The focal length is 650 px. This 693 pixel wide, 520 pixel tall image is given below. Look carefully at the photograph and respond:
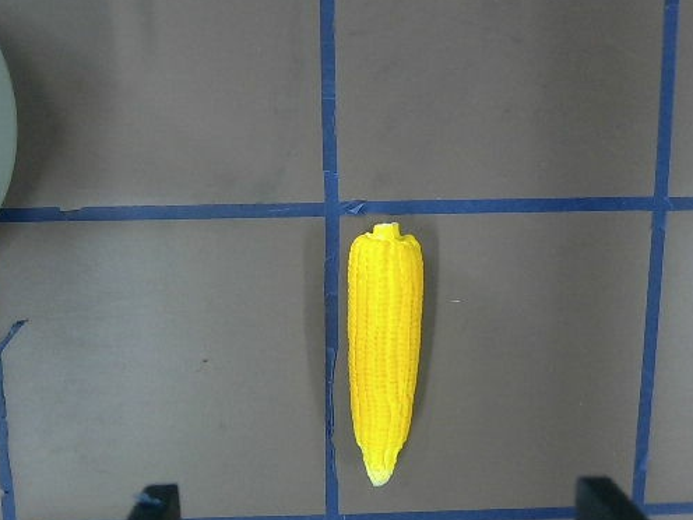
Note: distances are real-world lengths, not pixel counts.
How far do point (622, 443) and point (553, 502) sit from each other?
0.069 m

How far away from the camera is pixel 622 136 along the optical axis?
466 millimetres

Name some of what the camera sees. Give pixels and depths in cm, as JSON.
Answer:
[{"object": "corn", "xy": [386, 351], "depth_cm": 43.5}]

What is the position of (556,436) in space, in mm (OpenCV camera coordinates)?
(160, 135, 499)

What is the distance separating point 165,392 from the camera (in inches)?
18.66

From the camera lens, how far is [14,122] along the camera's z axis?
406 mm

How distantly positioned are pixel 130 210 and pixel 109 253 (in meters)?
0.035

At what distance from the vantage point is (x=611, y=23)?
453 millimetres

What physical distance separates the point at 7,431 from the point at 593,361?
0.438m

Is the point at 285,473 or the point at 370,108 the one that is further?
the point at 285,473

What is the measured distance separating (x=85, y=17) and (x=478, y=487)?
442 millimetres

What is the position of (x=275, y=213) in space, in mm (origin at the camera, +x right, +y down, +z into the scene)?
(-50, -33, 459)

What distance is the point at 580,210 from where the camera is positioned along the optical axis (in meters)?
0.472

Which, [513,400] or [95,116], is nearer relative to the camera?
[95,116]

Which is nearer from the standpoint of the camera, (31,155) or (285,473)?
(31,155)

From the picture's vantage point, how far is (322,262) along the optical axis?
1.530 ft

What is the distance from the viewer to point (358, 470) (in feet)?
1.618

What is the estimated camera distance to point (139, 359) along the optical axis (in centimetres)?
46.9
